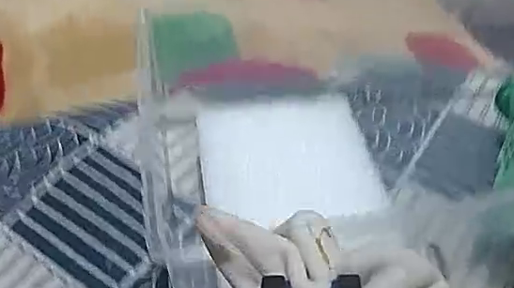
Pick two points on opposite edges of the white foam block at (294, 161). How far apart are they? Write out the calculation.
Physical span ≈ 7.9 cm
Edge pixels: (200, 171), (368, 154)
Span in the image = √((368 − 200)² + (171 − 154)²) = 169 px
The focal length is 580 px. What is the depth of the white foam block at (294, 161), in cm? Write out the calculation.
Distance = focal length × physical span ÷ span in the image = 580 × 7.9 ÷ 169 = 27.1 cm
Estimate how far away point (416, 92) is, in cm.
36.6
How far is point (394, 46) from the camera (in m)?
0.342
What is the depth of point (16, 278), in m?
0.231
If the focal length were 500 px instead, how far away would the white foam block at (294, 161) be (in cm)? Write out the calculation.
Distance = focal length × physical span ÷ span in the image = 500 × 7.9 ÷ 169 = 23.4 cm
